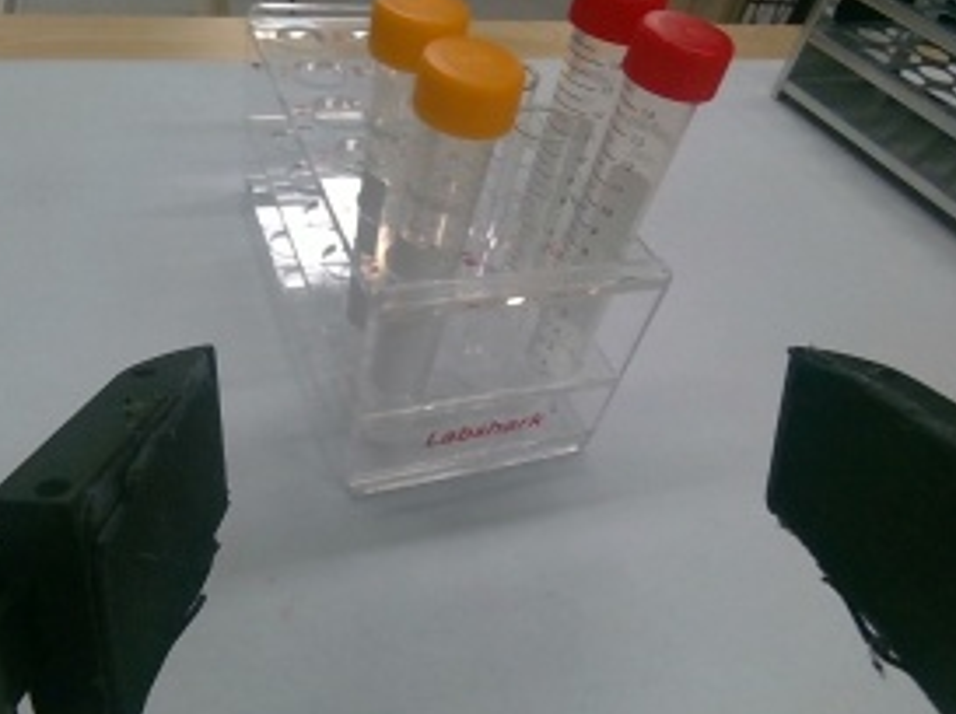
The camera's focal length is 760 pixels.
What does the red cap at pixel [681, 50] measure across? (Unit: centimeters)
1.9 cm

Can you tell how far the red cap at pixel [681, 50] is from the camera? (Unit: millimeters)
153 mm

